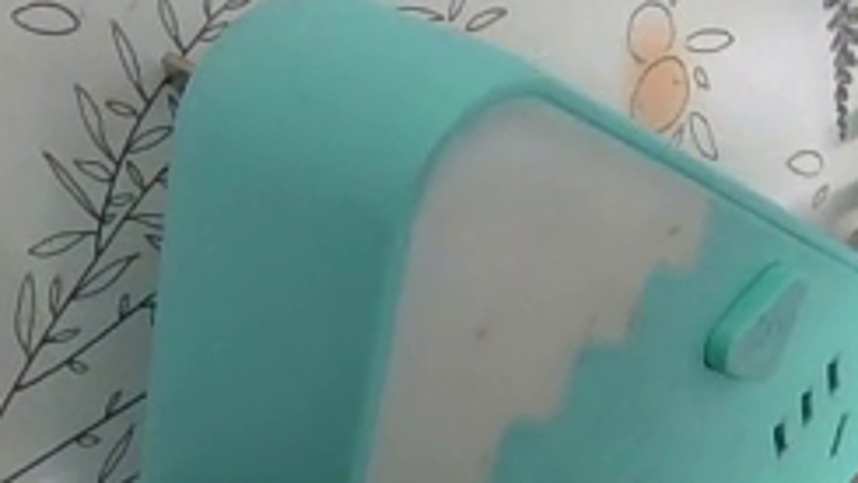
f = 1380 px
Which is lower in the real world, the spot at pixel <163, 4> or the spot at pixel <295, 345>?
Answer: the spot at pixel <163, 4>
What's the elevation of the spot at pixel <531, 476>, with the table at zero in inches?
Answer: approximately 1.6 inches
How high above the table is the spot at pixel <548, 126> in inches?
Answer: approximately 1.9 inches
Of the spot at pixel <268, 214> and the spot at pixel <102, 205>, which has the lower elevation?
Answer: the spot at pixel <102, 205>
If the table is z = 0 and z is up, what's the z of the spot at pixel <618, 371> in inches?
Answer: approximately 1.6 inches
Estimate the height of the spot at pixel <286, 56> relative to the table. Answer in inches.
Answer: approximately 1.3 inches
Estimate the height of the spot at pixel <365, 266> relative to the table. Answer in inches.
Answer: approximately 1.8 inches
